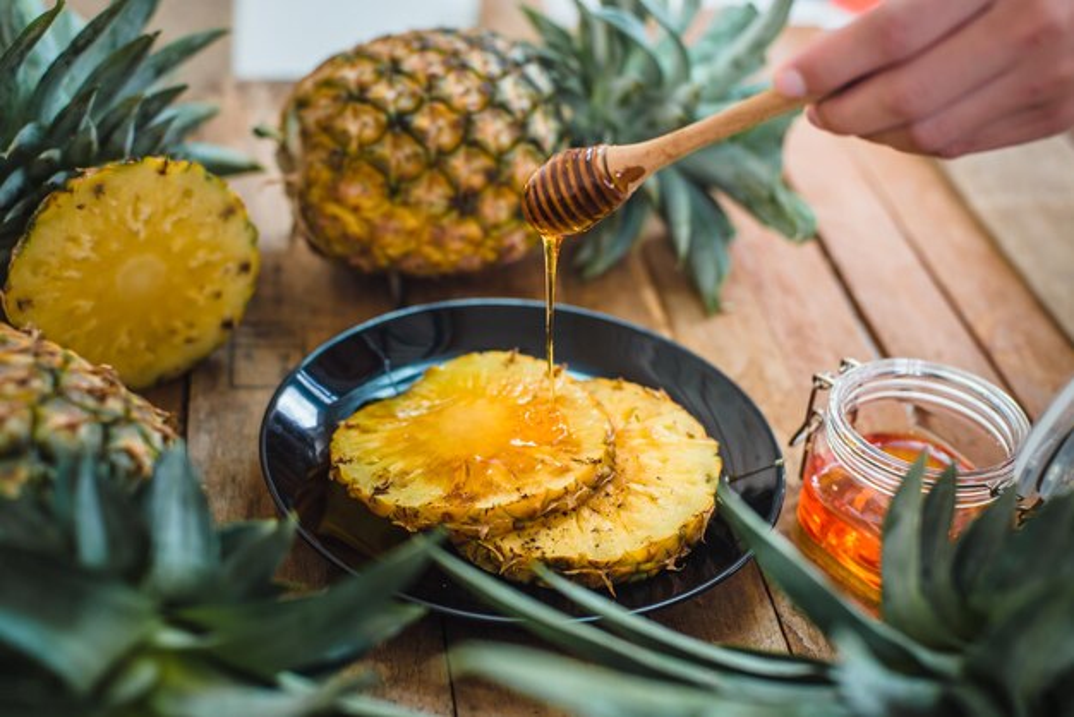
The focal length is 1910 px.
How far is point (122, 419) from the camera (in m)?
0.644
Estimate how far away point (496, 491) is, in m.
0.696
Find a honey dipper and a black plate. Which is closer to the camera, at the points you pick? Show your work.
Honey dipper: at (628, 165), depth: about 73.4 cm
Black plate: at (488, 330), depth: about 83.7 cm
Comparison: 73.4 < 83.7
Closer: honey dipper
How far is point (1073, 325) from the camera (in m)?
0.918
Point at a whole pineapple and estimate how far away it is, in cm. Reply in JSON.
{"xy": [417, 150], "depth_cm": 85.3}
